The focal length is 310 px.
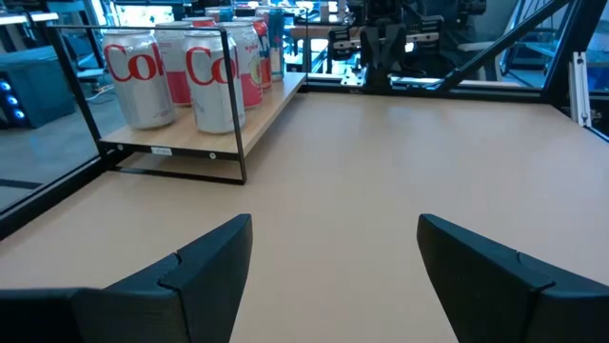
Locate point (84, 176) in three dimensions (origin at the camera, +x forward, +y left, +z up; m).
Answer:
(0.393, 0.287, -0.002)

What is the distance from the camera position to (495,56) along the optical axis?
684 mm

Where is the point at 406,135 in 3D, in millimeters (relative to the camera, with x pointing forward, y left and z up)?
(530, -172, 67)

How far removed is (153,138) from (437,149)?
0.416 m

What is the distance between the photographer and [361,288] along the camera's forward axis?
26.3 cm

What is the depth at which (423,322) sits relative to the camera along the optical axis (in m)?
0.236

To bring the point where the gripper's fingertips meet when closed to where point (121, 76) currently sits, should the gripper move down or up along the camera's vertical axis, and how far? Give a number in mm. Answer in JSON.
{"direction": "up", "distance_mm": 141}

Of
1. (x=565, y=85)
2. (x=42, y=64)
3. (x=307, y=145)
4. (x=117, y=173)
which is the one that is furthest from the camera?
(x=42, y=64)

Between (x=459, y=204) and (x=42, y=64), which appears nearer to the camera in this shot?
(x=459, y=204)

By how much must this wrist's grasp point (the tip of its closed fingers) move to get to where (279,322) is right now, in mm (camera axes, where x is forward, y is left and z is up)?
(128, 32, -95)

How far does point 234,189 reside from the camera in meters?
0.388

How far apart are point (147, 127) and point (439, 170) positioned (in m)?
0.406

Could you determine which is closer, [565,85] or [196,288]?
[196,288]

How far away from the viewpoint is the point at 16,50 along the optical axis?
261.9 cm

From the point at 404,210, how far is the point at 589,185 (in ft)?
0.859

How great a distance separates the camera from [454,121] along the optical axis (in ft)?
1.929

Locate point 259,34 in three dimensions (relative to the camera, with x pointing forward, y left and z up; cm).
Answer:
(48.8, 7.6, 22.2)

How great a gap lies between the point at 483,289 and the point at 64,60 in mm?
438

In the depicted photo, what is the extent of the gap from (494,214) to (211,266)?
1.187 feet

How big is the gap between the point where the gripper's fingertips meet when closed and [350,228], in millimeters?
223

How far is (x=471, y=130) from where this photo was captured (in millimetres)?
552

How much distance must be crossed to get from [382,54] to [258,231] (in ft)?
1.193

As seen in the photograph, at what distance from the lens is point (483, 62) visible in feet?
2.254

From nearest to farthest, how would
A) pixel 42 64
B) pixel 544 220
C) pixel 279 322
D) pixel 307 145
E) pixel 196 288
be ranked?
pixel 196 288
pixel 279 322
pixel 544 220
pixel 307 145
pixel 42 64

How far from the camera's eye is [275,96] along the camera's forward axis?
557 millimetres

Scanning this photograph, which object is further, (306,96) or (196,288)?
(306,96)

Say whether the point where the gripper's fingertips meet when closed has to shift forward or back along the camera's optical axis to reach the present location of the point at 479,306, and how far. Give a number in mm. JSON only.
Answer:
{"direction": "back", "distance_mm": 35}
